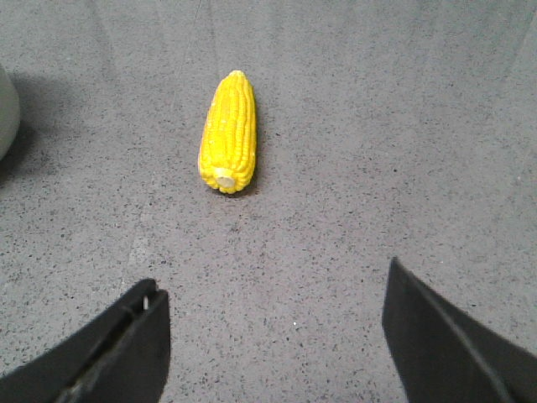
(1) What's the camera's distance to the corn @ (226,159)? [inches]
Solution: 14.0
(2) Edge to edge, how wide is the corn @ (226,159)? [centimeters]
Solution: 4.7
